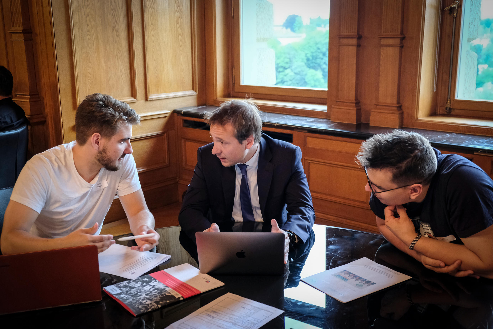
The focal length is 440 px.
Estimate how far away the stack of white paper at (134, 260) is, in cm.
155.3
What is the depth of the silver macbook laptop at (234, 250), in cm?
140.2
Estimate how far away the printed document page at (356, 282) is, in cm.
139.4
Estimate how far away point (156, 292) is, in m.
1.344
